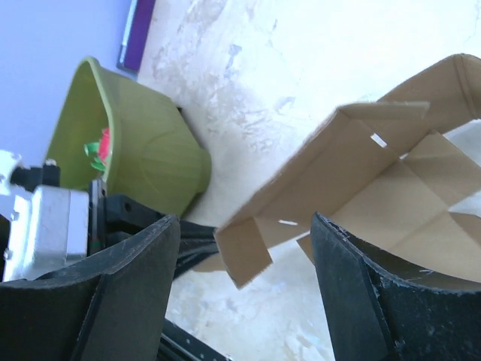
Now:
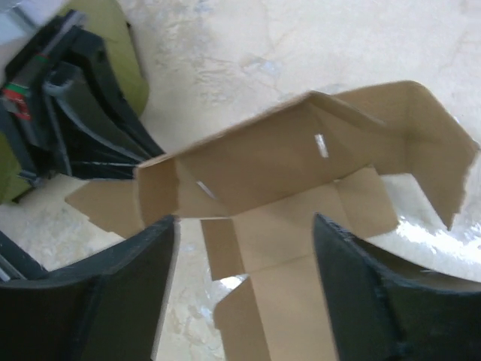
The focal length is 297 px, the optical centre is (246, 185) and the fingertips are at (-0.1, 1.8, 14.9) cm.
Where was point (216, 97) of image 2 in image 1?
[264, 144]
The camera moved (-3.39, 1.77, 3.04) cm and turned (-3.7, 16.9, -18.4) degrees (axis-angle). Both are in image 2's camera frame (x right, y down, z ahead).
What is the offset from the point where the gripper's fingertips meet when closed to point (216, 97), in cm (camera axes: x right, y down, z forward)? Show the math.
Match in image 1: (264, 144)
Lens distortion: small
Corrected for the turn = (264, 144) rotated by (3.7, -16.9, 18.4) degrees = (192, 117)
Disparity in x = 192 - 216 = -24 px
Pixels from centre = 192 - 246 = -54 px
Depth = (focal length * move right - pixels from centre * move ahead) / disparity = (297 * (-3.39) - (-54) * 3.04) / (-24) = (-1006.83 - (-164.16)) / (-24) = -842.67 / (-24) = 35.1 cm
Right of the camera = (x - centre x) * depth / focal length = (216 - 246) * 35.1 / 297 = -3.5 cm
Down from the camera = (y - centre y) * depth / focal length = (97 - 185) * 35.1 / 297 = -10.4 cm
Offset = (right, down, depth) - fingertips = (-3.5, -10.4, 35.1) - (-0.1, 1.8, 14.9) = (-3.4, -12.2, 20.2) cm
Between the fingers? no
